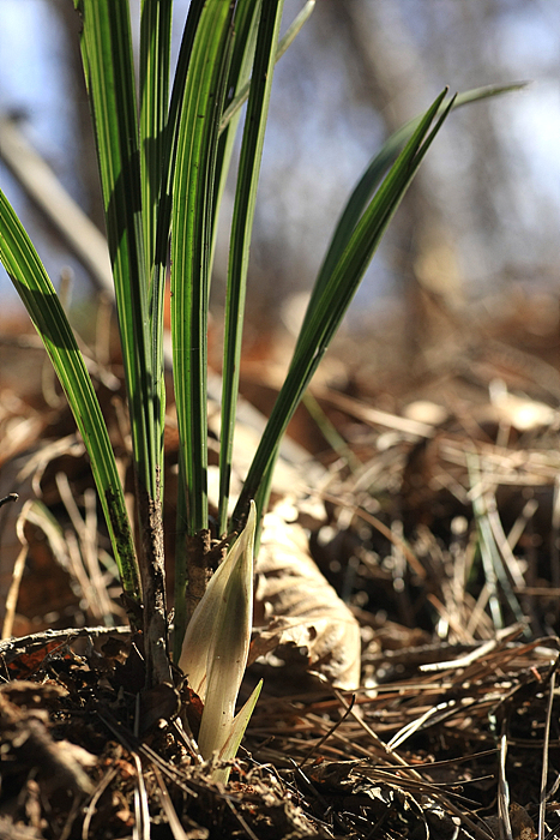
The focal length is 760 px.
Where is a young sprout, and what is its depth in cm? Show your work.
Position in the image: (222, 651)
Edges: (212, 775), (251, 504)
Span in pixels = sqrt((251 - 212)^2 + (775 - 504)^2) = 274 px
Actual span ≈ 4.7 cm
Distance = focal length * actual span / span in pixels = 760 * 4.7 / 274 = 13.0 cm
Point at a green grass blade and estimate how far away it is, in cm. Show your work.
Position in the image: (337, 300)
Edges: (236, 523), (441, 95)
Span in pixels = sqrt((441 - 236)^2 + (523 - 95)^2) = 475 px
Actual span ≈ 8.6 cm
Distance = focal length * actual span / span in pixels = 760 * 8.6 / 475 = 13.8 cm
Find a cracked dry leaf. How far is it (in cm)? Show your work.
Position in the image: (302, 606)
Edges: (264, 520), (344, 688)
Span in pixels = sqrt((344 - 264)^2 + (688 - 520)^2) = 186 px
Actual span ≈ 4.5 cm
Distance = focal length * actual span / span in pixels = 760 * 4.5 / 186 = 18.4 cm
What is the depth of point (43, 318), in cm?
12.6
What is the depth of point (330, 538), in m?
0.251
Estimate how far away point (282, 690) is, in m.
0.181
